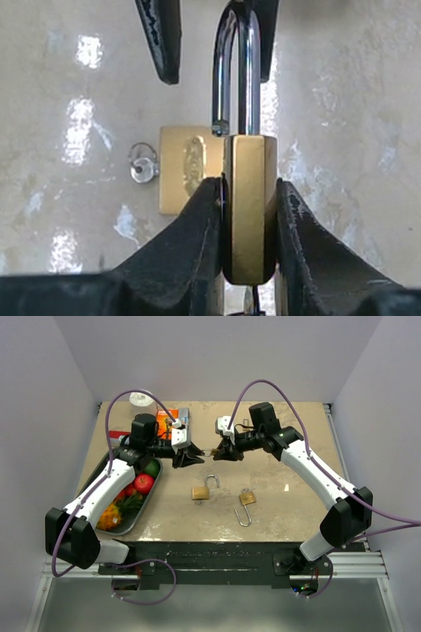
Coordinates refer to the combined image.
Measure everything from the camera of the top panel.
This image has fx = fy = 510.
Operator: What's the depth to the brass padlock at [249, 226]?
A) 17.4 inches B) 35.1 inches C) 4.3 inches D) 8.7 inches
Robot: C)
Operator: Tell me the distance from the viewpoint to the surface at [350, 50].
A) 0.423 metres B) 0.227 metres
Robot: A)
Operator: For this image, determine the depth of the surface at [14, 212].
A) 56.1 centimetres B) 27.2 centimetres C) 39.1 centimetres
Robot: C)
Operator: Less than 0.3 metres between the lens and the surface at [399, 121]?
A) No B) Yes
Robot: A)
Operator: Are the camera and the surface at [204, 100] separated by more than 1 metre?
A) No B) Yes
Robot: A)
